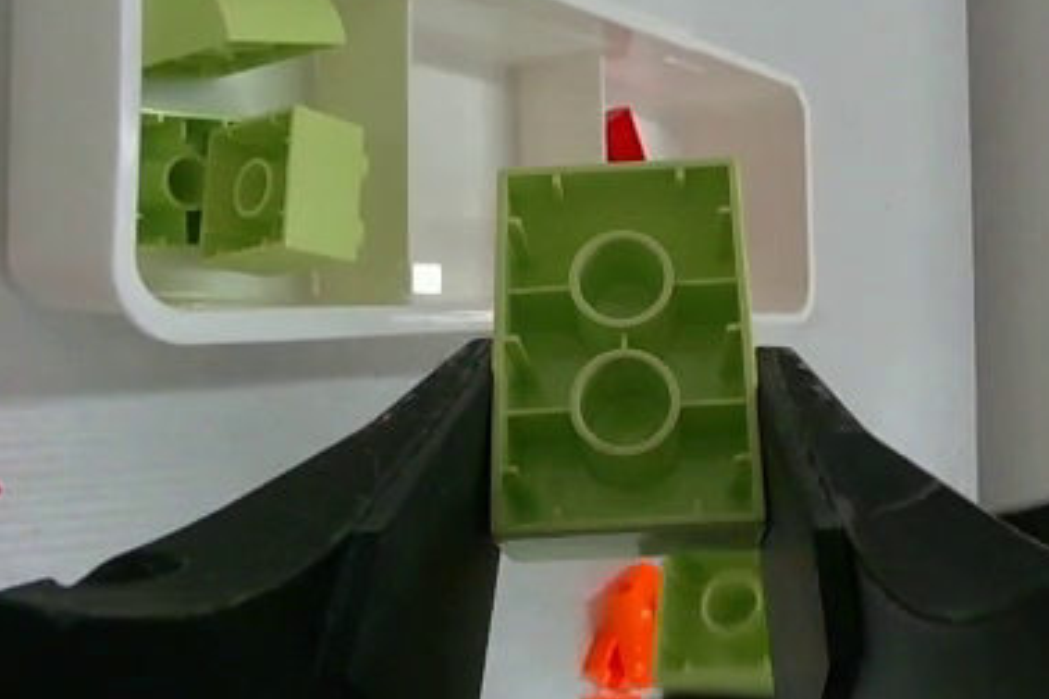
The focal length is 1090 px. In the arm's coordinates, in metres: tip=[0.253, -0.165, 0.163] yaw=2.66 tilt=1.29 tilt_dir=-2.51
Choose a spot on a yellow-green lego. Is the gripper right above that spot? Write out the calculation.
Yellow-green lego: pixel (623, 320)
Spot straight below the gripper: (37, 385)
Offset right in the picture: about -0.016 m, ignoring height (the point only appears right of the landing spot because of the viewpoint)
Offset up in the picture: about 0.005 m
Picture right, in the arm's axes = (cos(yaw), sin(yaw)) = (cos(2.66), sin(2.66)) = (-0.886, 0.463)
Picture up, in the arm's axes = (-sin(yaw), cos(yaw)) = (-0.463, -0.886)
Move = offset right * picture right + offset up * picture up = -0.016 * (-0.886, 0.463) + 0.005 * (-0.463, -0.886) = (0.012, -0.012) m
Target = tip + move = (0.253, -0.165) + (0.012, -0.012) = (0.265, -0.177) m
Length of the move = sqrt(0.012^2 + (-0.012)^2) = 0.017 m
Lined up (within 0.02 m)? 0.017 < 0.02, so yes
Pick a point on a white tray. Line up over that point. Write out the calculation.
White tray: pixel (67, 162)
Spot straight below the gripper: (37, 385)
Offset right in the picture: about -0.018 m, ignoring height (the point only appears right of the landing spot because of the viewpoint)
Offset up in the picture: about 0.041 m
Picture right, in the arm's axes = (cos(yaw), sin(yaw)) = (cos(2.66), sin(2.66)) = (-0.886, 0.463)
Picture up, in the arm's axes = (-sin(yaw), cos(yaw)) = (-0.463, -0.886)
Move = offset right * picture right + offset up * picture up = -0.018 * (-0.886, 0.463) + 0.041 * (-0.463, -0.886) = (-0.003, -0.045) m
Target = tip + move = (0.253, -0.165) + (-0.003, -0.045) = (0.250, -0.210) m
Length of the move = sqrt((-0.003)^2 + (-0.045)^2) = 0.045 m
Lined up to begin with (within 0.02 m)? 0.045 >= 0.02, so no
